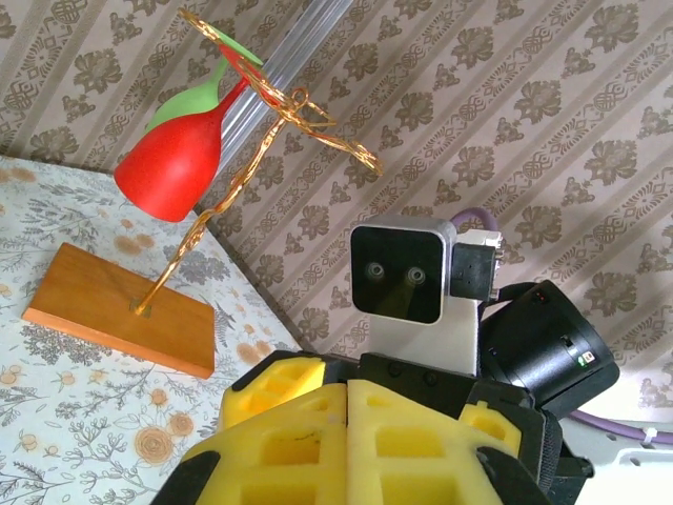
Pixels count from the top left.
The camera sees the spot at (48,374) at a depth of 38.4 cm.
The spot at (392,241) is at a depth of 17.0 cm.
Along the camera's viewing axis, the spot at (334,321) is 77.3 cm out.
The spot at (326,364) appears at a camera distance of 17.6 cm.
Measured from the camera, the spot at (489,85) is 66.6 cm away.
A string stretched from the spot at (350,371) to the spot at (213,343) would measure 41.1 cm.
